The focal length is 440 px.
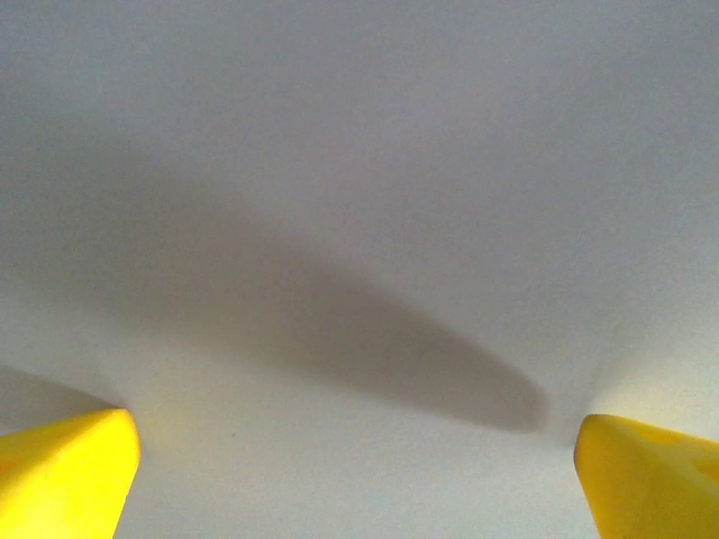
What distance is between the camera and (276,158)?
7.1cm

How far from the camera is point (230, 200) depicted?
0.07 meters

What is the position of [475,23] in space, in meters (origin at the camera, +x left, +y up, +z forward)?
(-0.018, 0.036, 0.062)

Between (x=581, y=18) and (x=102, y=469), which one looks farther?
(x=102, y=469)

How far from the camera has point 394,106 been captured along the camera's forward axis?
0.221 ft

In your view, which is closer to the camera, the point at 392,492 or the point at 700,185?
the point at 700,185

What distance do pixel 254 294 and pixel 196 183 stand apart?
2.2 centimetres

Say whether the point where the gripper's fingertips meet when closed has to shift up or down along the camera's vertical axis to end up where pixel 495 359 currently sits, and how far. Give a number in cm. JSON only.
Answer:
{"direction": "up", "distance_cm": 1.7}

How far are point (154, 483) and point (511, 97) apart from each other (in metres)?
0.11

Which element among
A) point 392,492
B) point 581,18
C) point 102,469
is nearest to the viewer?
point 581,18

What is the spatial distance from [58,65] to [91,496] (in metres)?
0.07

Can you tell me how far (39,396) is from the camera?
0.09 meters

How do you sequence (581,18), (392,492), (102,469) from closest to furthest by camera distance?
1. (581,18)
2. (102,469)
3. (392,492)

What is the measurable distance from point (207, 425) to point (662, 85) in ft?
0.34

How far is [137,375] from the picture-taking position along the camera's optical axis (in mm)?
89

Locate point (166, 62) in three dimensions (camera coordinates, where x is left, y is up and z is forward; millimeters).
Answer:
(27, 31, 64)

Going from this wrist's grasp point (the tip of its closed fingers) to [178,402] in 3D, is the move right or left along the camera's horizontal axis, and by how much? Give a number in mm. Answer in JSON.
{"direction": "left", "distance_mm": 37}

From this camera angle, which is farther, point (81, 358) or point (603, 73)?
point (81, 358)

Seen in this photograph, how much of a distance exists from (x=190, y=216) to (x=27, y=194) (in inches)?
1.06

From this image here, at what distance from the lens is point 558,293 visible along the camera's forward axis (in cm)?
8.1

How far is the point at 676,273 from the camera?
0.262ft

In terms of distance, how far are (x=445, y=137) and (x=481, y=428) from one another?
62 millimetres

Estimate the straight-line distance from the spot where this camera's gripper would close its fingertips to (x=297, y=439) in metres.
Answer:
0.01

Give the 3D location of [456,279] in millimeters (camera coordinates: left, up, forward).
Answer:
(-19, -1, 80)

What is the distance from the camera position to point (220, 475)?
0.10 metres

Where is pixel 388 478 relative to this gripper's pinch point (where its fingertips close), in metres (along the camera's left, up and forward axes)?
(-0.008, -0.013, 0.008)

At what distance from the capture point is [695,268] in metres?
0.08
